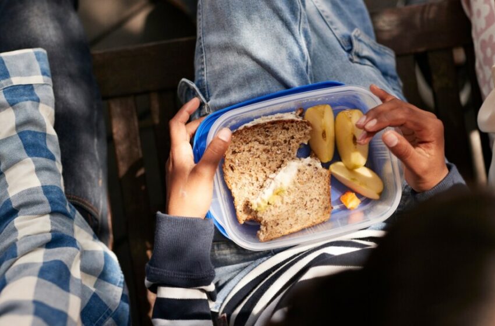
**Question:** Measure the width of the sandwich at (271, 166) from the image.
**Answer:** 11.9 cm

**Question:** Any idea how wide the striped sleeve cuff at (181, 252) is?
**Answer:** 6.6 cm

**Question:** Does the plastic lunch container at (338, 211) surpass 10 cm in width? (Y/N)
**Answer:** Y

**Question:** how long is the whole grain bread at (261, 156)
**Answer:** 11.8 cm

